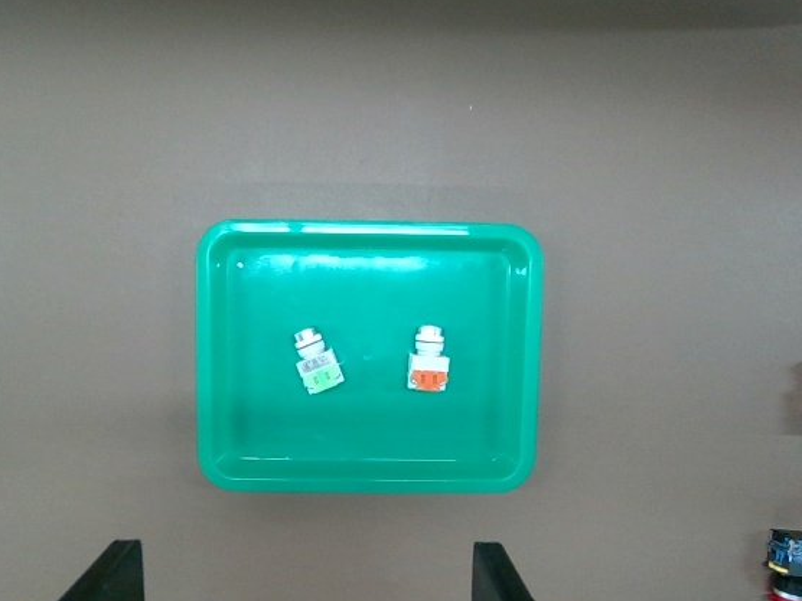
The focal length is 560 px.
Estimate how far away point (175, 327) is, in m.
0.560
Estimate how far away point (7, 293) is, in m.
0.554
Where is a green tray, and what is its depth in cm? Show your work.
Position in the image: (361, 283)
Endpoints: (197, 355), (539, 358)
Apparent size = √((539 − 197)² + (358 − 355)²) = 342 px
Actual size ≈ 33.0 cm
Distance from the camera = focal length × actual size / apparent size = 560 × 33.0 / 342 = 54.0 cm
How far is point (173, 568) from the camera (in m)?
0.578
